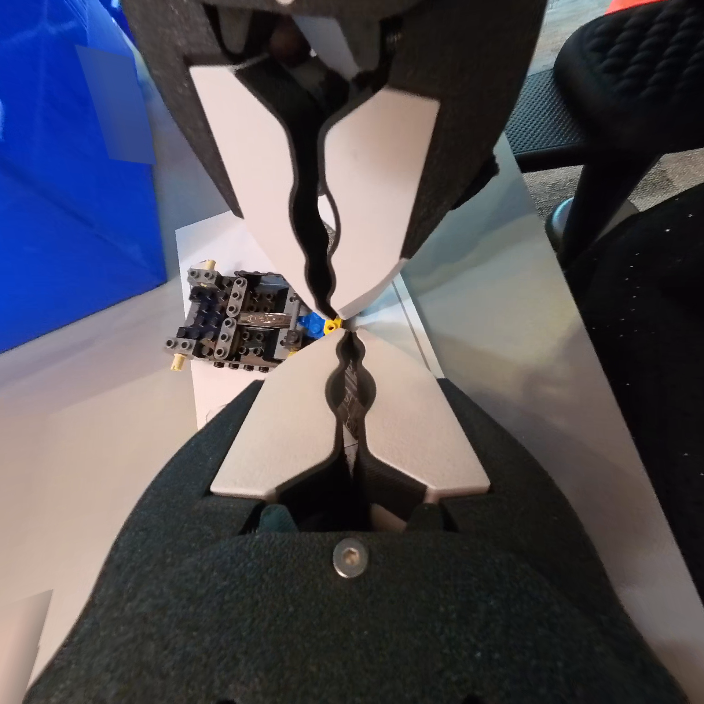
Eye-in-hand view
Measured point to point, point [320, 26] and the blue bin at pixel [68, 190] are 132 mm apart.
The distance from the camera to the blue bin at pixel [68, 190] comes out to 131 mm.
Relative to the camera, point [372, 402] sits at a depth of 92 mm.
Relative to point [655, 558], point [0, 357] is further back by 93 mm.
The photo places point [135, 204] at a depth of 183 mm.
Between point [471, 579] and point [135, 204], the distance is 242 mm.
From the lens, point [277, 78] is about 74 mm away.
